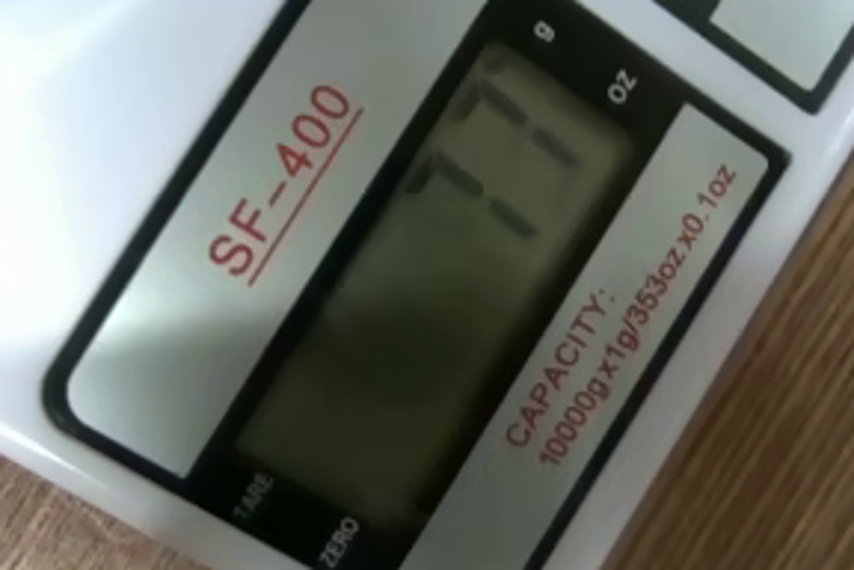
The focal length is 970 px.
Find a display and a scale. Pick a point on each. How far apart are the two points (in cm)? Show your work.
Display: at (398, 363), depth ~ 10.5 cm
Scale: at (295, 200), depth ~ 10.1 cm
Gap in the image plane ~ 2.0 cm
Depth gap = 10.5 - 10.1 = 0.4 cm
Total distance = sqrt(gap in the image plane**2 + depth gap**2) = sqrt(2.0**2 + 0.4**2) = 2.0 cm
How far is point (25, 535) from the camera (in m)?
0.120
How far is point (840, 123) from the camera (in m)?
0.114
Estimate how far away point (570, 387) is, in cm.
10.9
